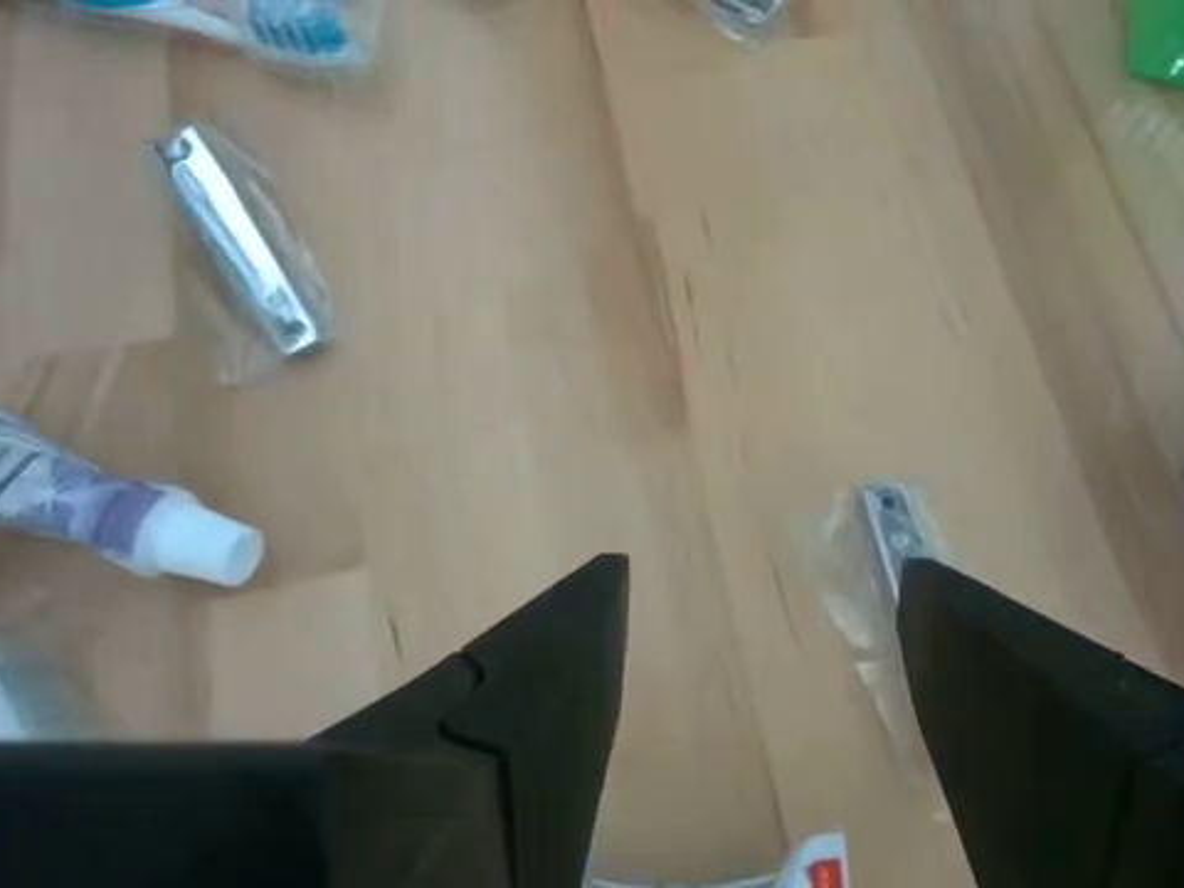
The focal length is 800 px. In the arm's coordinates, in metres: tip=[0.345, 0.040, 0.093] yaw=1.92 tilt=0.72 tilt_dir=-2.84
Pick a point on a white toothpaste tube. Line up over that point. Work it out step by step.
White toothpaste tube: at (6, 479)
Where the gripper would land: (727, 661)
Offset right in the picture ≈ -0.173 m
Offset up in the picture ≈ 0.036 m
Picture right, in the arm's axes = (cos(yaw), sin(yaw)) = (cos(1.92), sin(1.92)) = (-0.342, 0.940)
Picture up, in the arm's axes = (-sin(yaw), cos(yaw)) = (-0.940, -0.342)
Move = offset right * picture right + offset up * picture up = -0.173 * (-0.342, 0.940) + 0.036 * (-0.940, -0.342) = (0.025, -0.175) m
Goal = tip + move = (0.345, 0.040) + (0.025, -0.175) = (0.370, -0.135) m
Length of the move = sqrt(0.025^2 + (-0.175)^2) = 0.177 m
Lined up before moving (within 0.02 m)? 0.177 >= 0.02, so no
